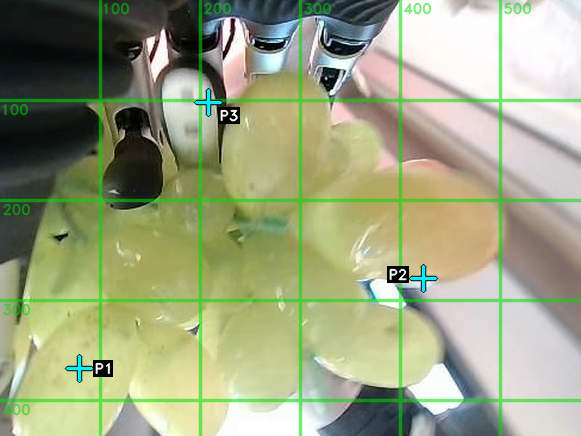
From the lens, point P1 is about 83 mm away.
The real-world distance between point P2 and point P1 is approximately 86 mm.
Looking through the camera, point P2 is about 97 mm away.
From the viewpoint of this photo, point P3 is 103 mm away.
